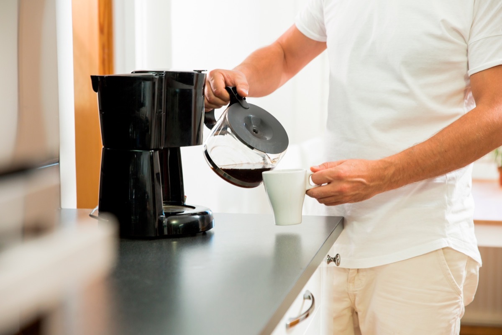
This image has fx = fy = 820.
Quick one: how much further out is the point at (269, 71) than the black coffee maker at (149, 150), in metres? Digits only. 0.52
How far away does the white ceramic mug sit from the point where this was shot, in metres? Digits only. 1.53
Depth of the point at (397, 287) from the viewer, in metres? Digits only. 1.71
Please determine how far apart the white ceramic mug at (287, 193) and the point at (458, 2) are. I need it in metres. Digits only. 0.54
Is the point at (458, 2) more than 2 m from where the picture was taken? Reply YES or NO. NO
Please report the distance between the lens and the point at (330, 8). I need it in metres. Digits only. 1.88
